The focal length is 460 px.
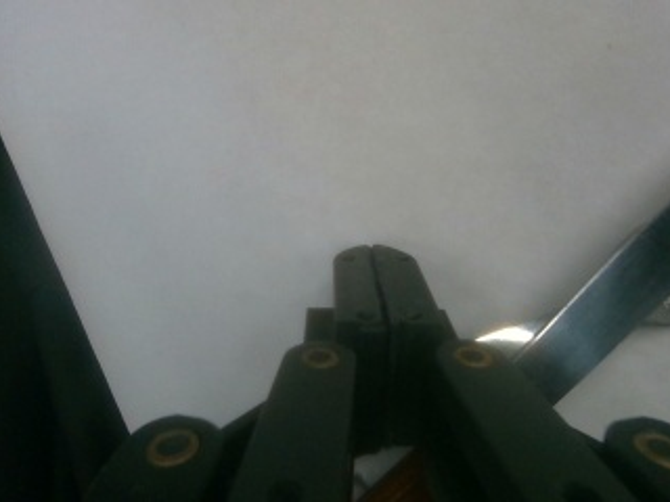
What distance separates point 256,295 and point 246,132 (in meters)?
0.04

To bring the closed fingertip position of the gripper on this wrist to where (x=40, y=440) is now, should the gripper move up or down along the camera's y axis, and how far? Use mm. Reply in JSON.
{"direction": "down", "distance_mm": 48}

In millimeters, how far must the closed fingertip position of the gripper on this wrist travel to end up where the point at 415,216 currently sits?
22

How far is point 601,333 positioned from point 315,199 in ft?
0.23

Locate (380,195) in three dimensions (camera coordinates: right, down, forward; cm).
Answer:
(1.1, -1.4, 11.6)

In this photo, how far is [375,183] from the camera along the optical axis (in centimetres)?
11.7

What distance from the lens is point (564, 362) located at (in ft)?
0.30

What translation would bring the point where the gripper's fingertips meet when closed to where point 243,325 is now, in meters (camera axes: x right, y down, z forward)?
(-0.031, 0.010, 0.002)

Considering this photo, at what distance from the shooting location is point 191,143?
0.407ft

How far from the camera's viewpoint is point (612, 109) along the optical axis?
11.3 centimetres

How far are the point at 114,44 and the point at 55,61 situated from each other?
0.02 meters

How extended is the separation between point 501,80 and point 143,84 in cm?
9.8

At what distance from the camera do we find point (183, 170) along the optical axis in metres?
0.12

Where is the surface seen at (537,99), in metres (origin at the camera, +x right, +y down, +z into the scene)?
(0.051, -0.039, 0.116)

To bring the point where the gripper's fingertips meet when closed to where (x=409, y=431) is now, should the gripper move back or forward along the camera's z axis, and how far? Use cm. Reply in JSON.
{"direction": "back", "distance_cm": 4.1}

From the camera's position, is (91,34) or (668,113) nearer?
(668,113)

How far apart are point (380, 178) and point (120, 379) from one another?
0.278ft

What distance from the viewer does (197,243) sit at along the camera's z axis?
11.9cm

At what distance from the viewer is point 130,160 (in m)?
0.12

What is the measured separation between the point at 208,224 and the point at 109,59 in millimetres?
60

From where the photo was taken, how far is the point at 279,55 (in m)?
0.12

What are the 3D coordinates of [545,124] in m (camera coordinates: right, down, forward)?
(0.053, -0.032, 0.114)

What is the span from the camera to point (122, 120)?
0.13 metres
